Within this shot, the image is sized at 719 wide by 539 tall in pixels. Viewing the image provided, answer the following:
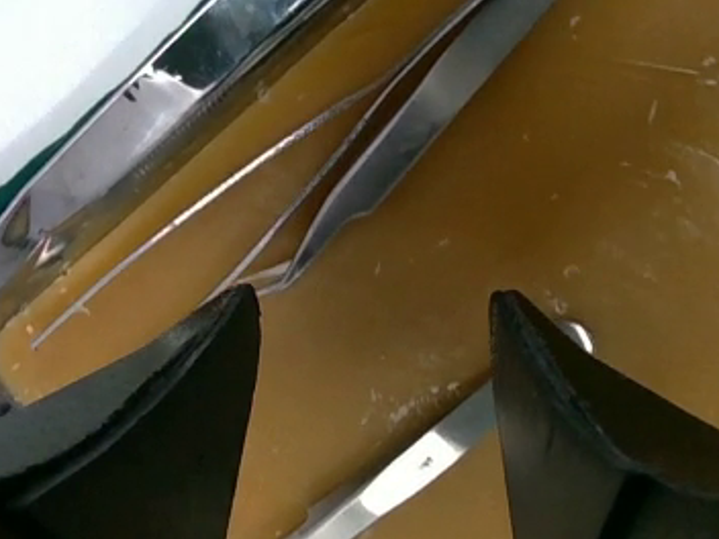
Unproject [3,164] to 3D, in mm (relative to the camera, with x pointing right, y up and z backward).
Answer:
(-79, 23, -181)

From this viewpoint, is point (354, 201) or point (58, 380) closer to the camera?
point (354, 201)

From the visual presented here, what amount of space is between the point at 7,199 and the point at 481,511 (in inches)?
4.99

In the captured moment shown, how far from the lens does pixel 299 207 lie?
0.17m

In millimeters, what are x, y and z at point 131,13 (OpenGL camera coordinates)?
(-46, 51, -160)

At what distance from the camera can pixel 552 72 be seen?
5.70 inches

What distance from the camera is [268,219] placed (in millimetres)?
169

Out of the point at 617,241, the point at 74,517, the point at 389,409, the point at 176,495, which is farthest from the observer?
the point at 389,409

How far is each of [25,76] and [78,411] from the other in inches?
4.16

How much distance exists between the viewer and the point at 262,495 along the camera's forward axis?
0.666ft

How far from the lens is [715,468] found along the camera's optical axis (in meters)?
0.07

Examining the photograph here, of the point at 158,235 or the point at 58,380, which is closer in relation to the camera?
the point at 158,235

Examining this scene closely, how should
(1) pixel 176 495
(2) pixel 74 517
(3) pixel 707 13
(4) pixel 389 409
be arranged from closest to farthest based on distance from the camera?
(2) pixel 74 517 < (1) pixel 176 495 < (3) pixel 707 13 < (4) pixel 389 409

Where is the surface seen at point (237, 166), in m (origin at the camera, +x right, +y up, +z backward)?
(-0.025, 0.021, -0.165)

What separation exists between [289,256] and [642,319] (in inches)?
2.93

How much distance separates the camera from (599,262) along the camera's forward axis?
0.16 meters

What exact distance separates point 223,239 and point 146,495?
3.56 inches

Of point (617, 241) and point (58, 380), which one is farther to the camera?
point (58, 380)

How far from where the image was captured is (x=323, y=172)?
0.16 metres

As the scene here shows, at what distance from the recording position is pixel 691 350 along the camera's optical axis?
16.3cm

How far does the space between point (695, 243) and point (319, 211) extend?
75 millimetres

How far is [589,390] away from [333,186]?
0.08 metres

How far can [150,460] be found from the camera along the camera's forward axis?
0.09m
